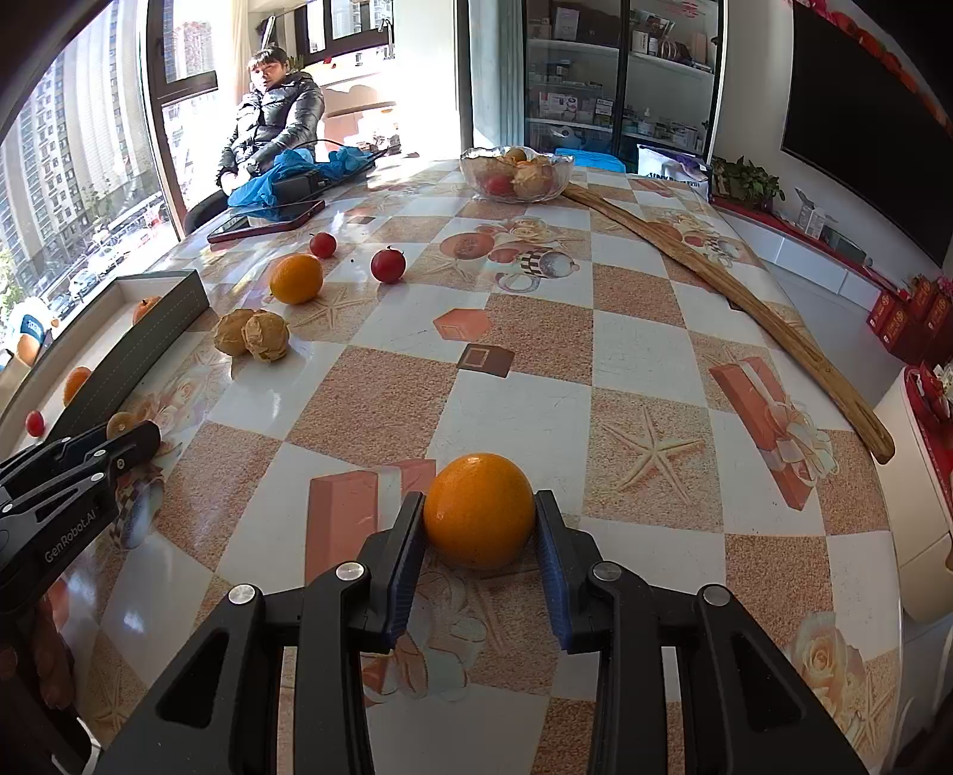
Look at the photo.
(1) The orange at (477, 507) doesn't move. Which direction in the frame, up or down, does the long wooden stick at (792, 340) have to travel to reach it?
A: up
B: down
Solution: B: down
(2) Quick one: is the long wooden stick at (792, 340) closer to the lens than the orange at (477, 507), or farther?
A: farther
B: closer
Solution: A: farther
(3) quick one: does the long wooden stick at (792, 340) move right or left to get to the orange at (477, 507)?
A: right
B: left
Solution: B: left
